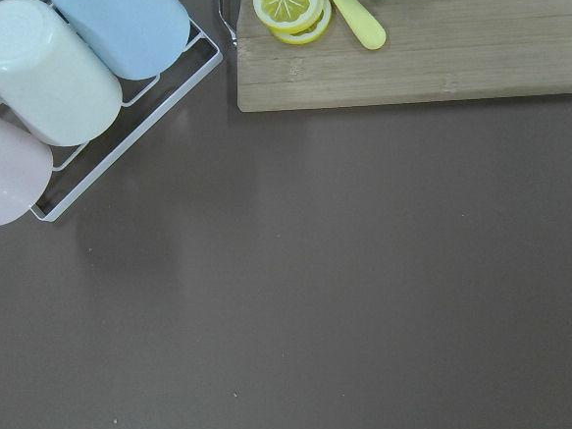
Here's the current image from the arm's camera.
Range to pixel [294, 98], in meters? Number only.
0.410

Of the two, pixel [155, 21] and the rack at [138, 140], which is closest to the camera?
pixel [155, 21]

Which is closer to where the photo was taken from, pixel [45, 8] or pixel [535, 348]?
pixel [45, 8]

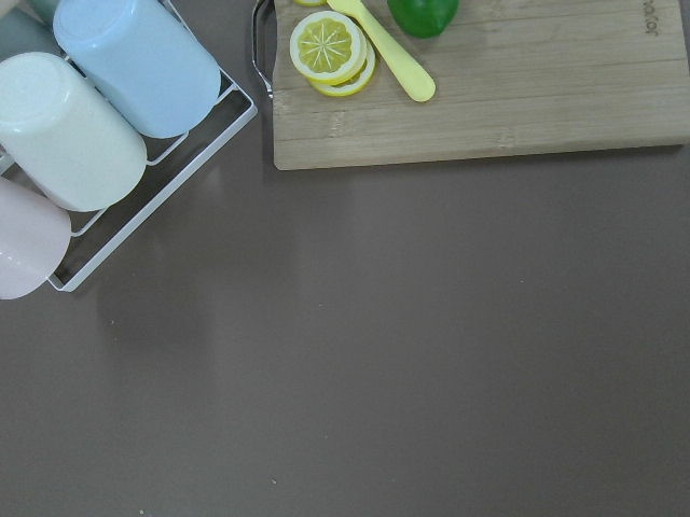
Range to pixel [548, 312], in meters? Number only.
0.387

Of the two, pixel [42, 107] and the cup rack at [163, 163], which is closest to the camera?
pixel [42, 107]

